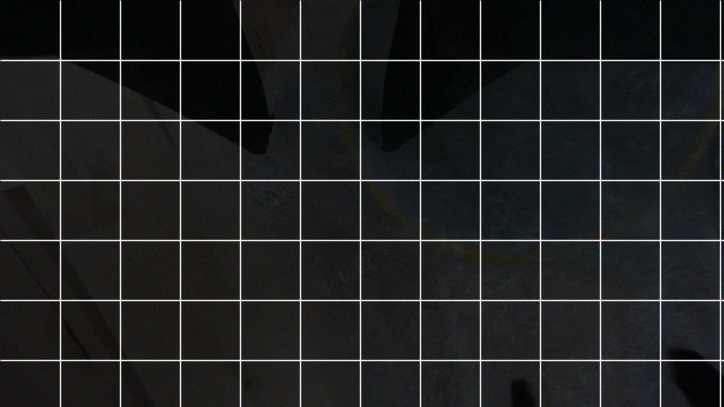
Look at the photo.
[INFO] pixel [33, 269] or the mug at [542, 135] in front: the mug at [542, 135]
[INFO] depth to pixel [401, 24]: 79 mm
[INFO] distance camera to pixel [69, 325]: 186 mm
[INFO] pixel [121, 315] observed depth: 190 mm
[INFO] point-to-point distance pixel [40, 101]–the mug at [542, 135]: 209 mm
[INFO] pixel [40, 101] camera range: 163 mm
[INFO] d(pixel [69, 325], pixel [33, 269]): 33 mm
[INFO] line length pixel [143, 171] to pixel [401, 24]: 152 mm
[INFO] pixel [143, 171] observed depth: 177 mm
